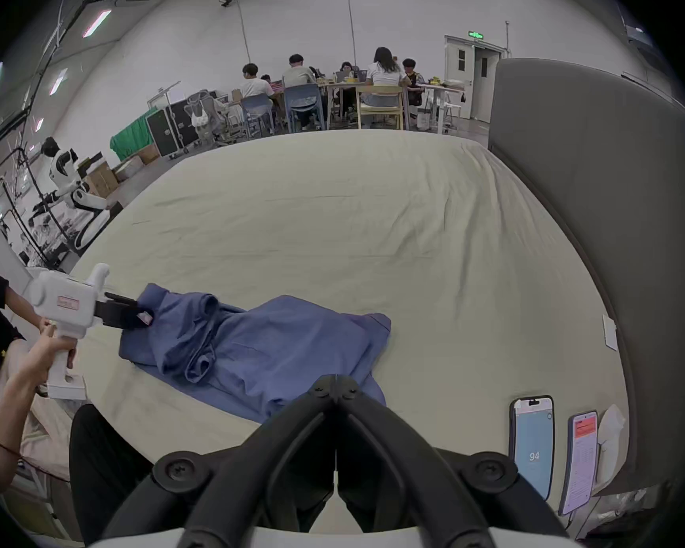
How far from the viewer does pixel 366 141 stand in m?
0.905

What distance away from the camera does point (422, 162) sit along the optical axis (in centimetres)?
70.4

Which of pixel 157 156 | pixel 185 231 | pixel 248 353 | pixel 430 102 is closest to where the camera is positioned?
pixel 248 353

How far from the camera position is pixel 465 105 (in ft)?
12.989

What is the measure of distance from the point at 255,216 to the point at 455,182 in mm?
578

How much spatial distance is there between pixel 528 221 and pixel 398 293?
1.514ft

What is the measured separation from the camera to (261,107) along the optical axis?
8.483ft

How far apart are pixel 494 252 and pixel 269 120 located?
3715 millimetres

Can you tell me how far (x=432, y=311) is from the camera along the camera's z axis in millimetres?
323

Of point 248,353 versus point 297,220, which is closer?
point 248,353

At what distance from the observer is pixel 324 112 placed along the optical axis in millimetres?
2787

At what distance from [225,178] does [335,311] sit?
766mm

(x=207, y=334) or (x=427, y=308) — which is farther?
(x=427, y=308)

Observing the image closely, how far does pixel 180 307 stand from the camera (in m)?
0.290

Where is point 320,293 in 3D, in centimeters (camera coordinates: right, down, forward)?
(-3.5, 3.1, 36.0)

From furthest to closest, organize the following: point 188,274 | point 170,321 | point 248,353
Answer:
point 188,274, point 170,321, point 248,353

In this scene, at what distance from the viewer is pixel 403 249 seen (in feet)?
1.359

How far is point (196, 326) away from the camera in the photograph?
0.925 feet

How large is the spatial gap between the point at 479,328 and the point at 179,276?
58.6 cm

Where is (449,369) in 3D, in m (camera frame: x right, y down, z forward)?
(0.143, 0.125, 0.260)

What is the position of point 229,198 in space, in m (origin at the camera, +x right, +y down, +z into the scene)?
(-0.353, -0.239, 0.627)

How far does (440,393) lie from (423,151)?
0.877 m

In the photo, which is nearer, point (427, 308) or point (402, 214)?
point (427, 308)
